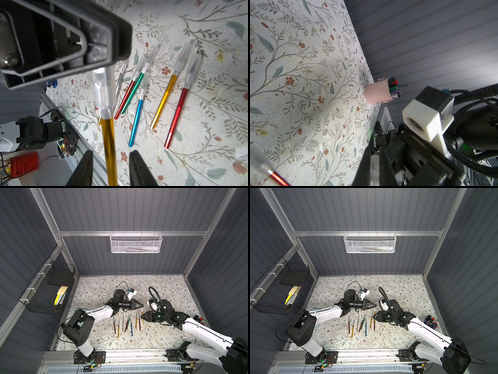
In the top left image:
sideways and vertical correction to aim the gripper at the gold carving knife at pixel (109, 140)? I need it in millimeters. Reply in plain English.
It needs 3 mm to the left and 21 mm up.
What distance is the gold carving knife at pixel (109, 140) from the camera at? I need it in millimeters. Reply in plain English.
Approximately 82 mm.
